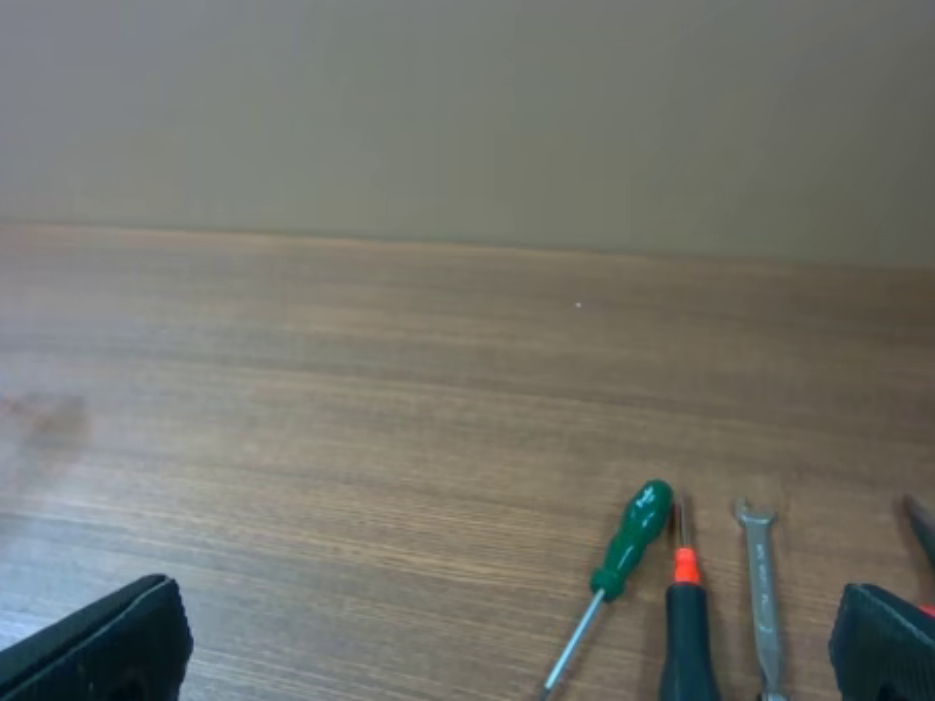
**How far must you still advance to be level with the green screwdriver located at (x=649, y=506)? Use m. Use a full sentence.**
The forward distance from the fingertips along the gripper's pointing direction to the green screwdriver located at (x=649, y=506) is 0.200 m.

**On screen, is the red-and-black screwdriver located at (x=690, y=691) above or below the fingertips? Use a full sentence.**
The red-and-black screwdriver located at (x=690, y=691) appears below the fingertips in the photo.

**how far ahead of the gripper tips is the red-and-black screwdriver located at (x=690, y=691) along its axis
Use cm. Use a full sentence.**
The forward offset of the red-and-black screwdriver located at (x=690, y=691) from the gripper's fingertips along the gripper's pointing direction is 10.0 cm.

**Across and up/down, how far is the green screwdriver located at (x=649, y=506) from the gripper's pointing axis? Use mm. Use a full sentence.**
In the gripper frame, pointing the fingers straight at the green screwdriver located at (x=649, y=506) calls for a shift of 68 mm right and 127 mm down.

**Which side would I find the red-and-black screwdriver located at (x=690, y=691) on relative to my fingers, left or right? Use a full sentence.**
To bring the tool in line with the red-and-black screwdriver located at (x=690, y=691), nudge it right.

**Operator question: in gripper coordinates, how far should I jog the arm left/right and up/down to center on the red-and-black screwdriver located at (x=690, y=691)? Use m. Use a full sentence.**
The sideways and vertical offset from the gripper's axis to the red-and-black screwdriver located at (x=690, y=691) is 0.066 m right and 0.136 m down.

